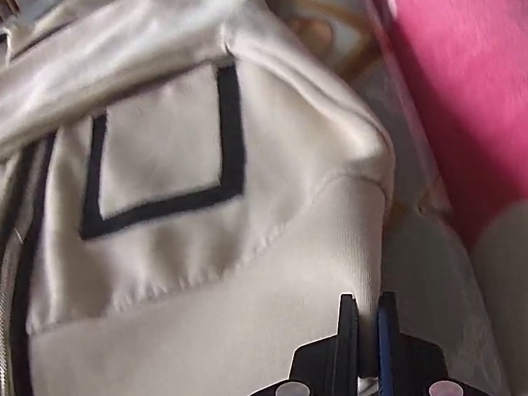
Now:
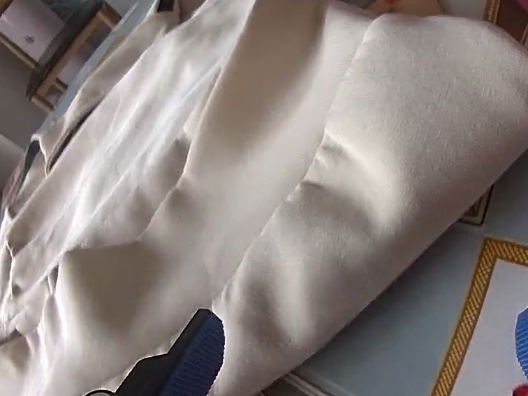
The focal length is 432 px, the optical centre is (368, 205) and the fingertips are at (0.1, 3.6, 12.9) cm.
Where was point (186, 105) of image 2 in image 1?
[145, 50]
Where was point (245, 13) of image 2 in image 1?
out of view
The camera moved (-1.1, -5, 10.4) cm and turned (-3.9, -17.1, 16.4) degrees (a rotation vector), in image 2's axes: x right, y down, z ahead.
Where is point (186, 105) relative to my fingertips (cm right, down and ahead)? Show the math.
In image 1: (145, 50)
Lens distortion: too large to triangulate
Estimated depth ≈ 22.8 cm
Right of the camera ≈ -10.5 cm
Down from the camera ≈ -5.8 cm
Offset = (right, down, depth) - fingertips = (-10.5, -5.8, 22.8) - (0.1, 3.6, 12.9) = (-10.6, -9.4, 9.9) cm
Between the fingers? no
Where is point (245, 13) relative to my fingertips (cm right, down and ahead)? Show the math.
In image 1: out of view, so can't triangulate
Estimated depth ≈ 24.7 cm
Right of the camera ≈ -7.8 cm
Down from the camera ≈ -12.2 cm
Offset = (right, down, depth) - fingertips = (-7.8, -12.2, 24.7) - (0.1, 3.6, 12.9) = (-7.9, -15.8, 11.8) cm
Between the fingers? no
